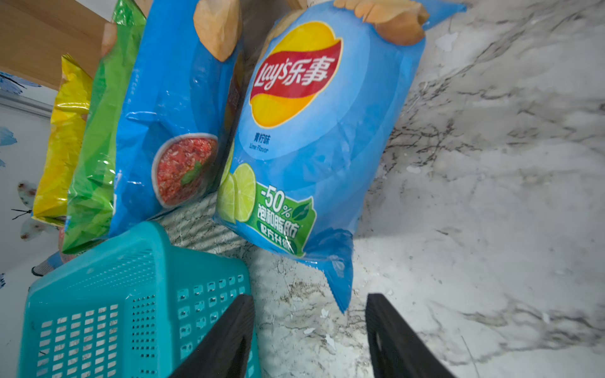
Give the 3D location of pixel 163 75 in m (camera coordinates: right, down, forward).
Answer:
(-0.100, -0.075, 0.150)

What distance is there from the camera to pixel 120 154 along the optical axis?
15.1cm

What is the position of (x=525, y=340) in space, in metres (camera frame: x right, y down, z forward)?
(0.128, 0.082, 0.121)

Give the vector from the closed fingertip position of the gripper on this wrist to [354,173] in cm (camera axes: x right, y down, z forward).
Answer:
(3.0, -5.9, 3.1)

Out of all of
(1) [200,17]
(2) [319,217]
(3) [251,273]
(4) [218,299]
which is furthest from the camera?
(3) [251,273]

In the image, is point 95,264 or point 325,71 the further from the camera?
point 95,264

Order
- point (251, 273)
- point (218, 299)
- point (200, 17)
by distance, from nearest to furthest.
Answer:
point (200, 17)
point (218, 299)
point (251, 273)

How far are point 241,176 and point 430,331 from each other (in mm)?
164

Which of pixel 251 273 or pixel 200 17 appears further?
pixel 251 273

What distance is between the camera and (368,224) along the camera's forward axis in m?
0.174

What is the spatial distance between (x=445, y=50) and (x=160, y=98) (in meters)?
0.215

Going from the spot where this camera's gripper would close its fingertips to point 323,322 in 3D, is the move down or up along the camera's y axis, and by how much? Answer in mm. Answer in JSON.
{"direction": "down", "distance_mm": 56}

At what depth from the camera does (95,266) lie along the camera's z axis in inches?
7.83

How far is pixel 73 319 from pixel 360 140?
1.471ft

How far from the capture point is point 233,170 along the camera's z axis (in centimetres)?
16.2

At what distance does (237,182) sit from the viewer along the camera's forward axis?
157 mm

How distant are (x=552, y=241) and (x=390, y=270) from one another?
92 mm

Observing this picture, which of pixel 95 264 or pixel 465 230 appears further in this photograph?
pixel 95 264

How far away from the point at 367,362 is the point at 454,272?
89 millimetres

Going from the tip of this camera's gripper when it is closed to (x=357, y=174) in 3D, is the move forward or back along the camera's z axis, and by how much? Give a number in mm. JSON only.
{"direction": "forward", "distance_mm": 32}

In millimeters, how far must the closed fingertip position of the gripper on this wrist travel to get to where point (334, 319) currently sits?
99

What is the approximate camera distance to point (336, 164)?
0.124 m

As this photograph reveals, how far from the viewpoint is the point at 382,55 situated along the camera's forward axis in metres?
0.125

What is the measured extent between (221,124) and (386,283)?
0.598 ft

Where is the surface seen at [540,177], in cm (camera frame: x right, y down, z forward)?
(14.3, -0.6, 12.7)

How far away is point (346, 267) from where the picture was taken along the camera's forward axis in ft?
0.430

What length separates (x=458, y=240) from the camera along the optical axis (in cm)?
14.3
